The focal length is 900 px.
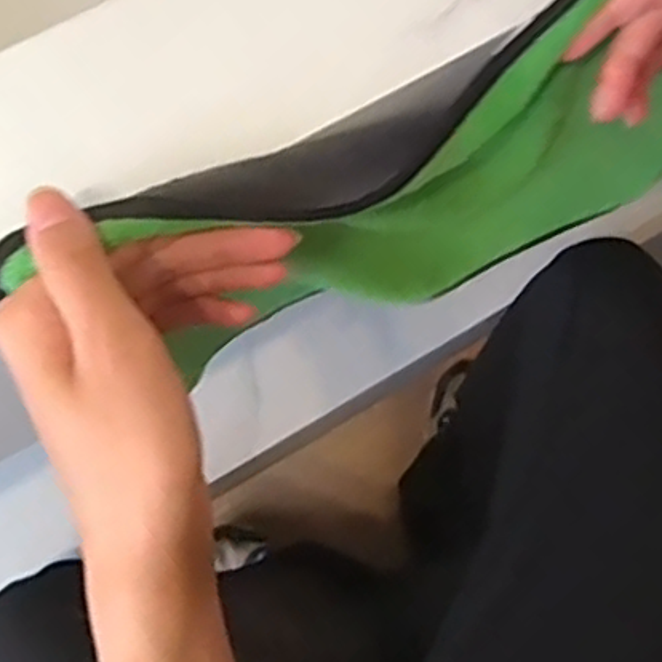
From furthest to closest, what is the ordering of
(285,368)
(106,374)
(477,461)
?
1. (477,461)
2. (285,368)
3. (106,374)

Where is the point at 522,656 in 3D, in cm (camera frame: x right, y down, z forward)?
(11.8, 19.9, 56.1)

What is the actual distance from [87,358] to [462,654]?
0.38 meters

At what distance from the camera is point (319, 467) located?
1.15 m

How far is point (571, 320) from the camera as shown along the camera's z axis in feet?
1.98

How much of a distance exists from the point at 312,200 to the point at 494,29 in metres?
0.10

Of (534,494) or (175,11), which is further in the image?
(534,494)

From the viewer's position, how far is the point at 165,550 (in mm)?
284

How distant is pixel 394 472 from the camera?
1165mm

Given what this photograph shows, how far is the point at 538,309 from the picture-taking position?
0.67 meters

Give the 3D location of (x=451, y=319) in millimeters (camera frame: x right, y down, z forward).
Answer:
(105, -11, 777)

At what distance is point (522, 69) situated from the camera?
320 millimetres

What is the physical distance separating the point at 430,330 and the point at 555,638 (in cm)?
29.4

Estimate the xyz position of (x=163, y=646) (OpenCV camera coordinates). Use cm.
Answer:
(-5.1, 9.7, 28.9)

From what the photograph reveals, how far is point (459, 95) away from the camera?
32.3 cm

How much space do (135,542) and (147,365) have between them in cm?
5.5

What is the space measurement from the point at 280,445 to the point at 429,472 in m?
0.22

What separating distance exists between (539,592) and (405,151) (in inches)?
14.14

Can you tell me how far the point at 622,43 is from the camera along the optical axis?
1.042 ft

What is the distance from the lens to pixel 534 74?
32.0 cm

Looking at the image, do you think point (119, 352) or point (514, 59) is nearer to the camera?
point (119, 352)

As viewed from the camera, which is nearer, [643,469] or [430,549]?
[643,469]

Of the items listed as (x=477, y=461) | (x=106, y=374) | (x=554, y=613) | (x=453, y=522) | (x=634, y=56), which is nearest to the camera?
(x=106, y=374)
